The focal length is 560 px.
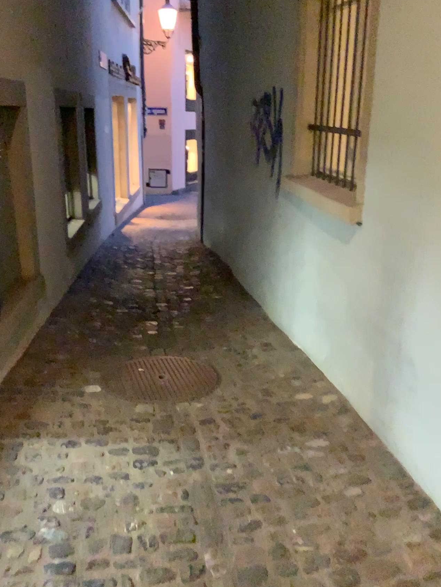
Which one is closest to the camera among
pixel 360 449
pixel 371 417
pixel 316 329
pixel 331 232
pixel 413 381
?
pixel 413 381

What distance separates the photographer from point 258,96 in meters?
4.48

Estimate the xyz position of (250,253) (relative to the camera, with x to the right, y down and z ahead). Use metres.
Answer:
(0.27, -0.36, 4.99)

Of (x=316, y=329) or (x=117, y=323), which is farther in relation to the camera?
(x=117, y=323)

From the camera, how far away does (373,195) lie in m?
2.55

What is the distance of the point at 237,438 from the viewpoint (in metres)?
2.63

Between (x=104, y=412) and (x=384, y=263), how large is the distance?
61.6 inches

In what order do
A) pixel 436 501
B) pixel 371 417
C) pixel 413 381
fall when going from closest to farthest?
1. pixel 436 501
2. pixel 413 381
3. pixel 371 417

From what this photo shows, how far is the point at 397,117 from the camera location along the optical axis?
226 centimetres

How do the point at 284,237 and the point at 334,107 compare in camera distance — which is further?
the point at 284,237

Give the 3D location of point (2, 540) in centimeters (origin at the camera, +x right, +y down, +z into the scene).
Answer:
(-75, 85, 192)

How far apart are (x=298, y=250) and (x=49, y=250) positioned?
187 centimetres

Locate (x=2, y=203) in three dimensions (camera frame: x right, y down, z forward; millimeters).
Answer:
(-1286, -529, 3246)

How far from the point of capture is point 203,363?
11.7 ft

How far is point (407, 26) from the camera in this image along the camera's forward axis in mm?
2144

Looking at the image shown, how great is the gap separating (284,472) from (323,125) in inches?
87.7

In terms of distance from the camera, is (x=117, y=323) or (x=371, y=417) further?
(x=117, y=323)

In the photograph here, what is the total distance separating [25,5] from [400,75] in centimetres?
265

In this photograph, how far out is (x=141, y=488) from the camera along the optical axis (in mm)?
2247

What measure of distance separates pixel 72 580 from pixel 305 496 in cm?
91

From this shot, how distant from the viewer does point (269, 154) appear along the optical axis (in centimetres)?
443

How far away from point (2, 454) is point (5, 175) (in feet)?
5.64

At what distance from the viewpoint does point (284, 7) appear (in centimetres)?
389
